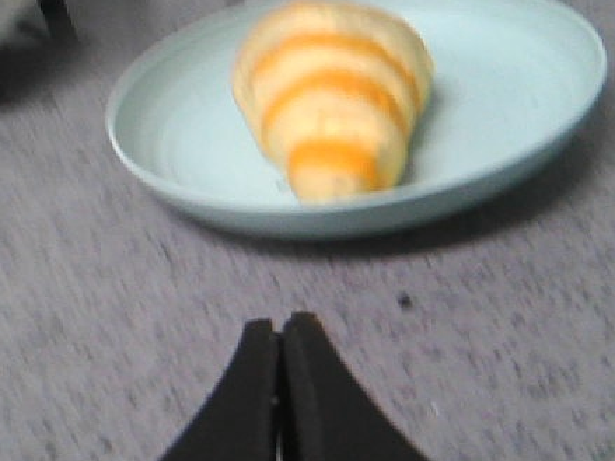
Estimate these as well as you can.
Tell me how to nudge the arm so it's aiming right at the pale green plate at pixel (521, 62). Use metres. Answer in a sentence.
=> Correction is 0.108 m right and 0.013 m up.
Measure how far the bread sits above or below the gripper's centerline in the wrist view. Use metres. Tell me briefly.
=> 0.020 m up in the wrist view.
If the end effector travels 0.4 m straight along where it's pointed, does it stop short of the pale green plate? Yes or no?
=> No
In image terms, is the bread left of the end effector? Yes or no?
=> No
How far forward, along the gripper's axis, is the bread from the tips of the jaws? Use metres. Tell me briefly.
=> Around 0.150 m to go.
